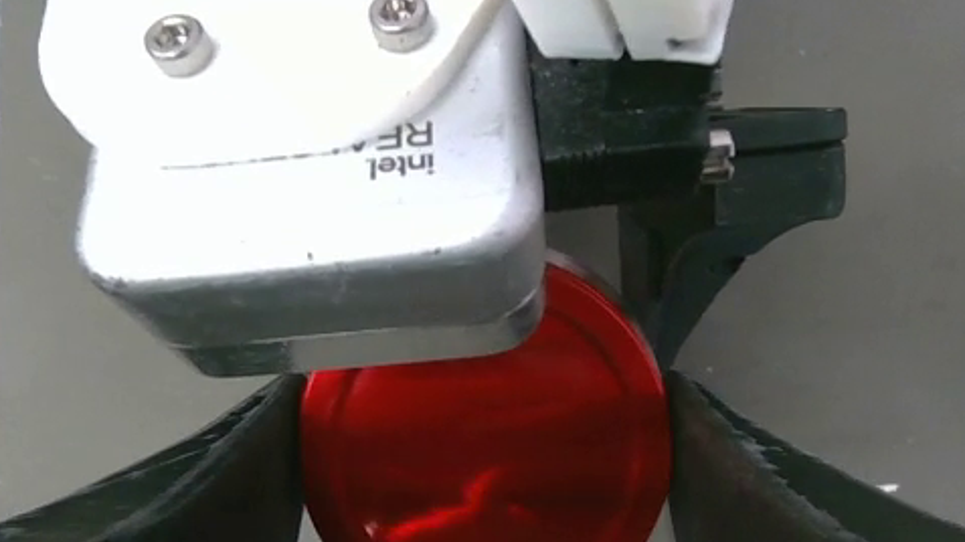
Query: Is the separation between the red lid near (482, 492) and the tool tip below 5 centimetres?
[A] No [B] Yes
Result: B
